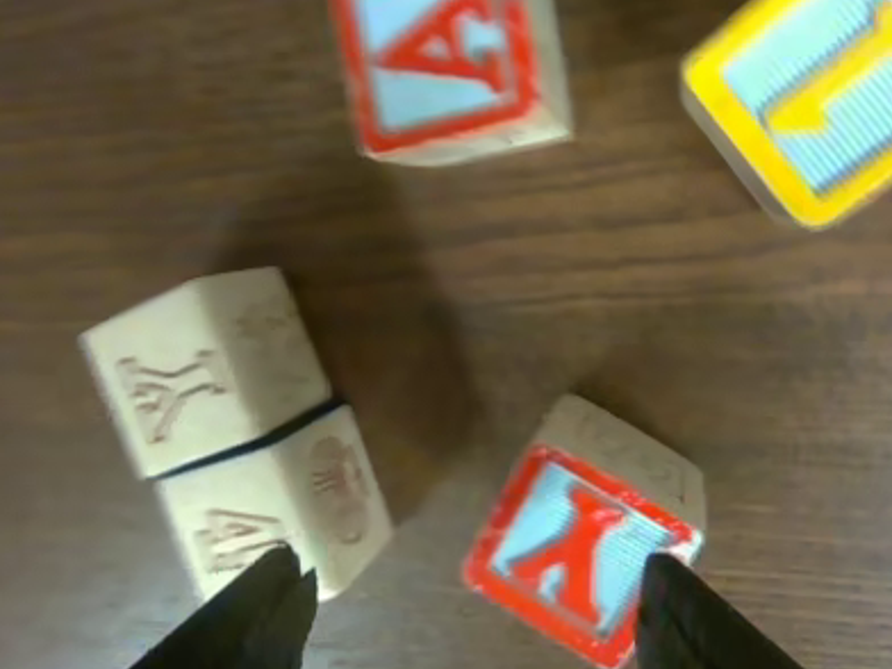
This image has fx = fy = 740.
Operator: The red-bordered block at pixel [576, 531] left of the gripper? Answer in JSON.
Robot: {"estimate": false}
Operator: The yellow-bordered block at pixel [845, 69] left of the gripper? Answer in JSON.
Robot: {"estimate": false}
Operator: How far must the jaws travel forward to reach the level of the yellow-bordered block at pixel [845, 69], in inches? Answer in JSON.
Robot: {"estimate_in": 1.2}
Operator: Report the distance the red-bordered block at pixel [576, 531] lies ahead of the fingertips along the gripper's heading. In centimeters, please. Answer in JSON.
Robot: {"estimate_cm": 2.1}
